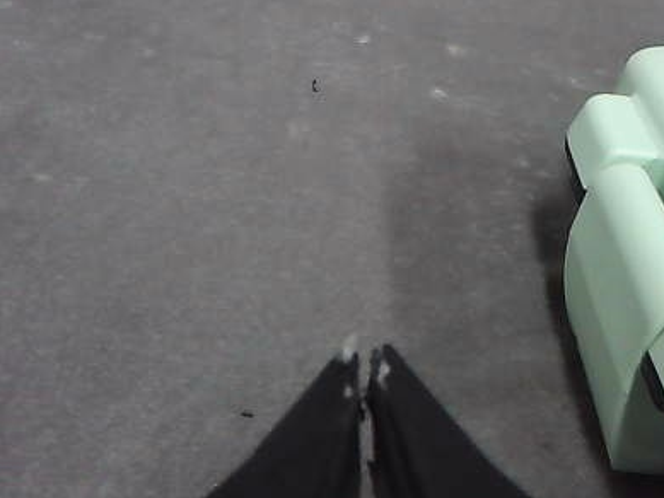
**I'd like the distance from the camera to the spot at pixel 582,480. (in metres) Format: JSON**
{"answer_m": 0.252}

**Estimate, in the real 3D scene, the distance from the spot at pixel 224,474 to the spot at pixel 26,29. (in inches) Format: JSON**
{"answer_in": 13.3}

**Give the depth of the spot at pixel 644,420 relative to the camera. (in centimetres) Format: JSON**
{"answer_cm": 23.5}

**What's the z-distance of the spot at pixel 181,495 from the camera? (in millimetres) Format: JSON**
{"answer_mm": 236}

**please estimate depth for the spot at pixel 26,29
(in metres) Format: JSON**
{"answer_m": 0.469}

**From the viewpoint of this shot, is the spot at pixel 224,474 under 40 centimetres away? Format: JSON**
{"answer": true}

